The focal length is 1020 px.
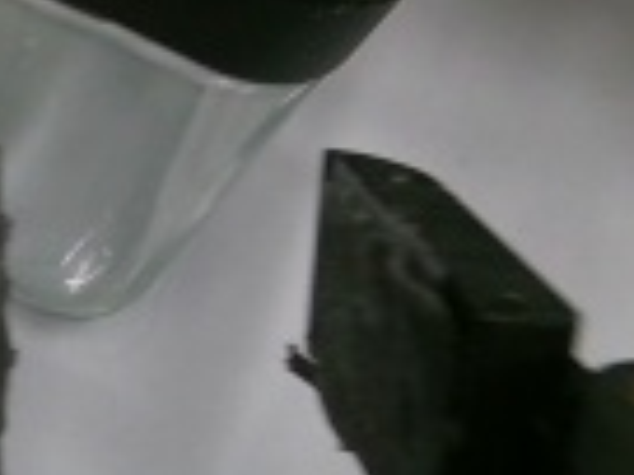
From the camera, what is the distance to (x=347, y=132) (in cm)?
21.9

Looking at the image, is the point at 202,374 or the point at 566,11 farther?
the point at 566,11

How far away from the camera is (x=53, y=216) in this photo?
14.0 centimetres

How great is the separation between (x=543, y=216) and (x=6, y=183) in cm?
13.4

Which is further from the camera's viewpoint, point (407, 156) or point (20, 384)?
point (407, 156)

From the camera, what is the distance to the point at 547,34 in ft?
0.897

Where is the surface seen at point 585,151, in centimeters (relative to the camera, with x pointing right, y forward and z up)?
(5.9, 25.5, 2.0)

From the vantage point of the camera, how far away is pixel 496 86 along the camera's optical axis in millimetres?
252

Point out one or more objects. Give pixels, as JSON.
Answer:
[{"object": "glass wall", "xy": [6, 104]}]

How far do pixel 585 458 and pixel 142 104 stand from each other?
67 mm

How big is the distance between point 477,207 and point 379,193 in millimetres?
129

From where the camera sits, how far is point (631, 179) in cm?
25.7

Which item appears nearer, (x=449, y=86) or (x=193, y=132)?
(x=193, y=132)

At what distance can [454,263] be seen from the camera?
8.7cm

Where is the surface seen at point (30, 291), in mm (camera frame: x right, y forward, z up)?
(-45, 155, -9)

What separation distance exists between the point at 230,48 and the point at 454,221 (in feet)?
0.098

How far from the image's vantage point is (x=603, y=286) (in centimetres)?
23.2

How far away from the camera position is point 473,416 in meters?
0.082
